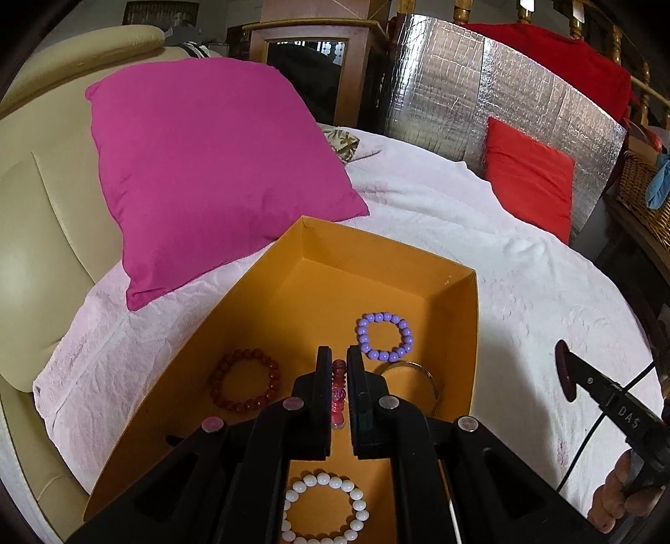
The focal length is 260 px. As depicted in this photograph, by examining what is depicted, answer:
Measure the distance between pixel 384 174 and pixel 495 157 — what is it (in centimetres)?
51.7

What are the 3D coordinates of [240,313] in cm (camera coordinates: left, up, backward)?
(8.3, -2.3, -21.7)

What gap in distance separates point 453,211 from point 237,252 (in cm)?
43.1

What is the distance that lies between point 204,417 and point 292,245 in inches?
7.67

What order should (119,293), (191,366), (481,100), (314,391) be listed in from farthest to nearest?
(481,100), (119,293), (191,366), (314,391)

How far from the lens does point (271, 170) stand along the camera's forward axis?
0.954 ft

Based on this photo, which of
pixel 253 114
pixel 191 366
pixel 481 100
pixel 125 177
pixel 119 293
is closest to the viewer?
pixel 191 366

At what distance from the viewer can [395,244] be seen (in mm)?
257

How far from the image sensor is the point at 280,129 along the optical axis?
0.309 metres

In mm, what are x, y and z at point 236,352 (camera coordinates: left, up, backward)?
(87, -58, -214)

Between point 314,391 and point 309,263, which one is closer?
point 314,391

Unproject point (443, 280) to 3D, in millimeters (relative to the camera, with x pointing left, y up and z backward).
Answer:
(-118, 7, -260)

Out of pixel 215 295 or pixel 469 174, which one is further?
pixel 469 174

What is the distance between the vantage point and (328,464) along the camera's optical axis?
15.6cm

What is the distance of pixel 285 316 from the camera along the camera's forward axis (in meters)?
0.253

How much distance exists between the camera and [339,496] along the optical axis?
0.139m

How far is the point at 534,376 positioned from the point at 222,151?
455 millimetres

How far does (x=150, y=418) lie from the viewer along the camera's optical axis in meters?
0.128

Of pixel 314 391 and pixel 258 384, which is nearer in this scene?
pixel 314 391

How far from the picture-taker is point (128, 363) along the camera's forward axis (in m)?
0.191

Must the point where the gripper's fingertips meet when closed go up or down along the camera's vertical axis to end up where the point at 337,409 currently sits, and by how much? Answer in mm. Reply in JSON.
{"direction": "down", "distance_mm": 24}

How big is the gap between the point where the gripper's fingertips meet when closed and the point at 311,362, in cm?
9.6

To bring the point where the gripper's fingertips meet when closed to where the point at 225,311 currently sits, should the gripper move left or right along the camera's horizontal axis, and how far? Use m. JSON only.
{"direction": "left", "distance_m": 0.087}

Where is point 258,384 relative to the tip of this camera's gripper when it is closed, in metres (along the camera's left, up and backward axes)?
(0.063, -0.047, -0.068)

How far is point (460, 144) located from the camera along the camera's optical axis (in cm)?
78.3

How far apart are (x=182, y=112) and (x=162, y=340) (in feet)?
0.859

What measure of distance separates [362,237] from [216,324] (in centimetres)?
16.8
